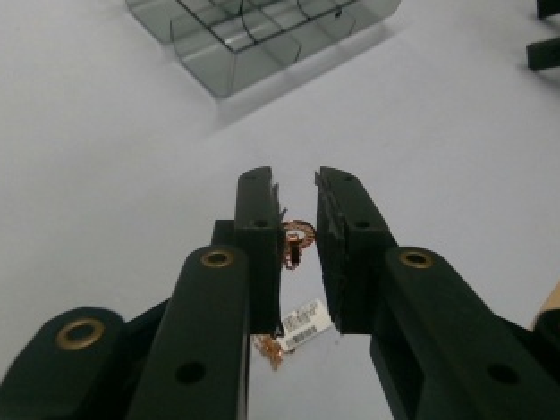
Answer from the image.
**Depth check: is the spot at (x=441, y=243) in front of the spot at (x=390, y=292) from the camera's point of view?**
no

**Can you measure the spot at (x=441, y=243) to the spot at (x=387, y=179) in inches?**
2.0 in

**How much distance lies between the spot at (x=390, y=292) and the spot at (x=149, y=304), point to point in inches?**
5.5 in

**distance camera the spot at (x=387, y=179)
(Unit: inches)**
10.0 in

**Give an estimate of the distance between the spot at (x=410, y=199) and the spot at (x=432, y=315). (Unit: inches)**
7.8 in

